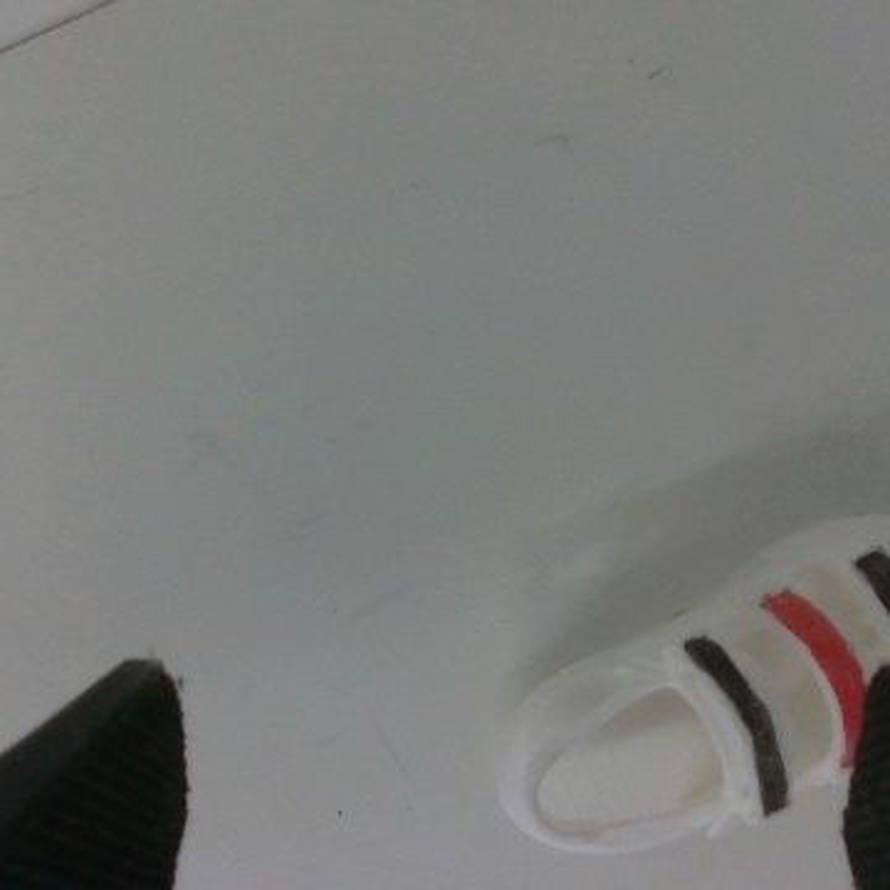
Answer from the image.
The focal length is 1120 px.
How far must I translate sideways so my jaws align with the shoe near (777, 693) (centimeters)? 6.5 cm right
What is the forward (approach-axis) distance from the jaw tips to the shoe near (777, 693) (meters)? 0.118 m
